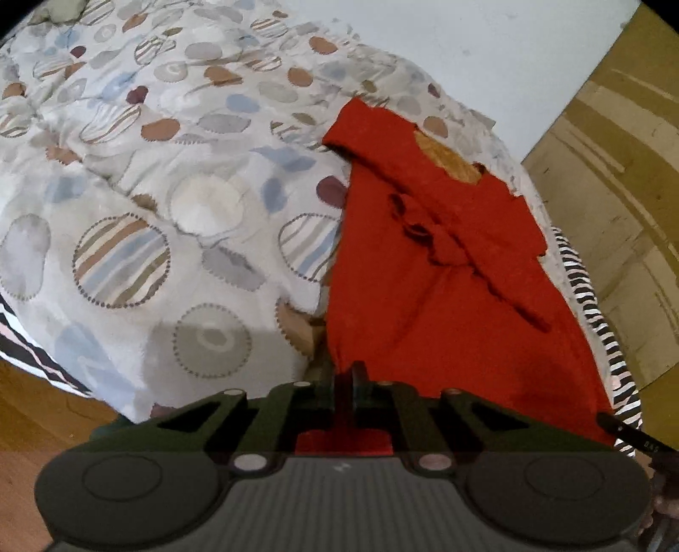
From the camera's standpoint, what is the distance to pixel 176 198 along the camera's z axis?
0.231 metres

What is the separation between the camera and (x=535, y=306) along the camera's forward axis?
0.329m

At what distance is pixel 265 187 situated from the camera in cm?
27.0

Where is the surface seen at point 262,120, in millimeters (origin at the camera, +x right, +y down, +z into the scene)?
(-101, -217, 341)

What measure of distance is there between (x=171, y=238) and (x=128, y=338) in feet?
0.287

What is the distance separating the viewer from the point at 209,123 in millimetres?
299

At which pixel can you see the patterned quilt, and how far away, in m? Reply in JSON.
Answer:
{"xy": [170, 204], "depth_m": 0.229}

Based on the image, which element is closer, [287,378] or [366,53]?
[287,378]

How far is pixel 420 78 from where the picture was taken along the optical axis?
2.016 ft

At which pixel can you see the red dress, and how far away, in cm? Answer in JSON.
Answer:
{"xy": [446, 306], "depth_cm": 26.8}

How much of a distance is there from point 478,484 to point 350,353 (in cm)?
15.0

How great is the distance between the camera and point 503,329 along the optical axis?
28.6 centimetres

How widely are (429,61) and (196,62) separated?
1.290 metres

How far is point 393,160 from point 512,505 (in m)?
0.414

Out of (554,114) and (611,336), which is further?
(554,114)

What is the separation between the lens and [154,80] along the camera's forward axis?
0.298 m

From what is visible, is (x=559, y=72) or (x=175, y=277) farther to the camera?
(x=559, y=72)

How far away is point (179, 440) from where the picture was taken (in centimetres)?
6.3

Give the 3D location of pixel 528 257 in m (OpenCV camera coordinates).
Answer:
(0.283, -0.055, 0.416)
